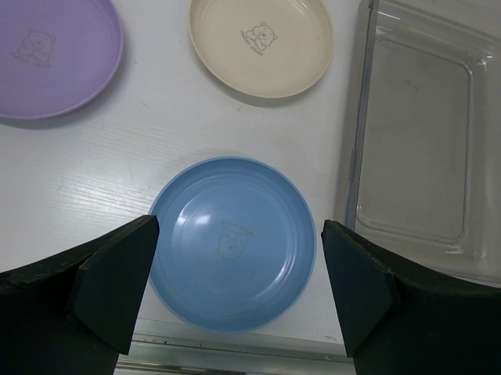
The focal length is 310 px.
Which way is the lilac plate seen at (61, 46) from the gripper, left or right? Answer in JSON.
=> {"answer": "left"}
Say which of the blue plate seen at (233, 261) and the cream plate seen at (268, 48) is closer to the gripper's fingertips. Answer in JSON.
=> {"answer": "blue plate"}
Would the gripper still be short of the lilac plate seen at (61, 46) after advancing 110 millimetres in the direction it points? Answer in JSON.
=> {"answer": true}
